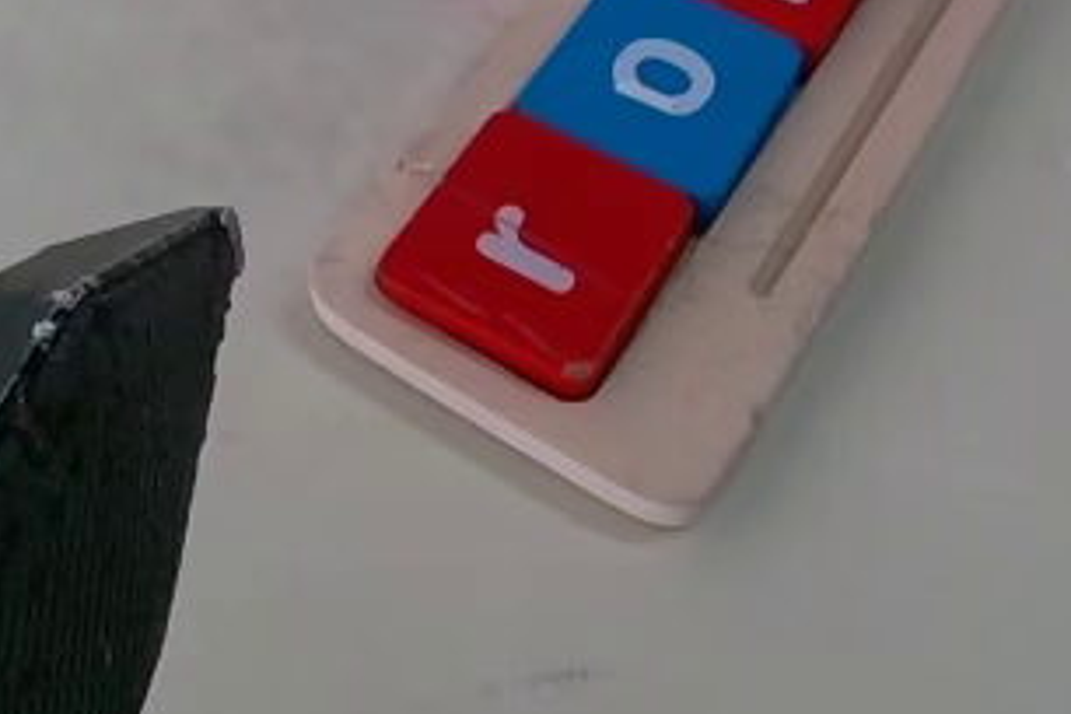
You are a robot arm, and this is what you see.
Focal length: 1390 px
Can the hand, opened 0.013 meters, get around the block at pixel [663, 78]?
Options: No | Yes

No

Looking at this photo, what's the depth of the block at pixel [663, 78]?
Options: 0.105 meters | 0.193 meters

0.193 meters

